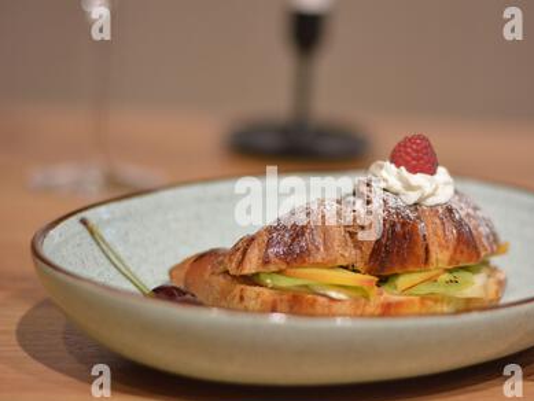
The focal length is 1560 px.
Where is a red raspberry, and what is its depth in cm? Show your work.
Location: (415, 155)
Endpoints: (394, 147), (437, 164)
Span in the image = sqrt((437 - 394)^2 + (164 - 147)^2) = 46 px
True span: about 2.0 cm
Distance = focal length * true span / span in the image = 1560 * 2.0 / 46 = 67.8 cm
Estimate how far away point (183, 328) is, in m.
0.548
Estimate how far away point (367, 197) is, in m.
0.657
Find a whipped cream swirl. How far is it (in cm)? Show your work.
Location: (413, 184)
Endpoints: (369, 172), (453, 192)
Span in the image = sqrt((453 - 369)^2 + (192 - 172)^2) = 86 px
True span: about 3.7 cm
Distance = focal length * true span / span in the image = 1560 * 3.7 / 86 = 67.1 cm
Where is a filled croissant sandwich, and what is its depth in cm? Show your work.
Location: (363, 250)
Endpoints: (173, 283), (492, 228)
Span in the image = sqrt((492 - 173)^2 + (283 - 228)^2) = 324 px
True span: about 13.4 cm
Distance = focal length * true span / span in the image = 1560 * 13.4 / 324 = 64.5 cm
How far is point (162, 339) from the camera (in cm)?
55.4
